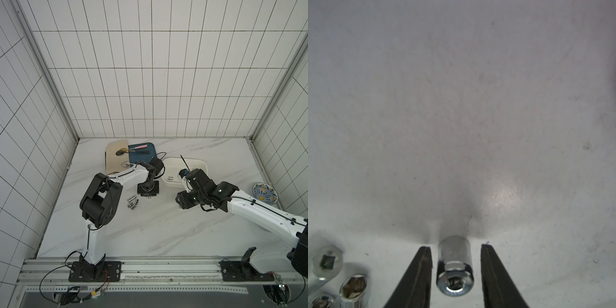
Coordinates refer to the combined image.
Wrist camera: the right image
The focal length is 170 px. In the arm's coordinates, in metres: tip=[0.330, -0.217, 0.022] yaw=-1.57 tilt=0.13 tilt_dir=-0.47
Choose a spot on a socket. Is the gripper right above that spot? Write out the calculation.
Socket: at (454, 266)
Spot straight below the gripper: (449, 252)
Error right in the image: about 0.002 m
Error up in the image: about 0.001 m
Image right, in the arm's axes = (cos(yaw), sin(yaw)) = (cos(-1.57), sin(-1.57)) = (0.001, -1.000)
Image up, in the arm's axes = (-sin(yaw), cos(yaw)) = (1.000, 0.001)
Move = error right * image right + error up * image up = 0.002 * (0.001, -1.000) + 0.001 * (1.000, 0.001) = (0.001, -0.002) m
Goal = tip + move = (0.330, -0.217) + (0.001, -0.002) = (0.331, -0.219) m
Distance to move = sqrt(0.001^2 + (-0.002)^2) = 0.002 m
Lined up (within 0.02 m)? 0.002 < 0.02, so yes
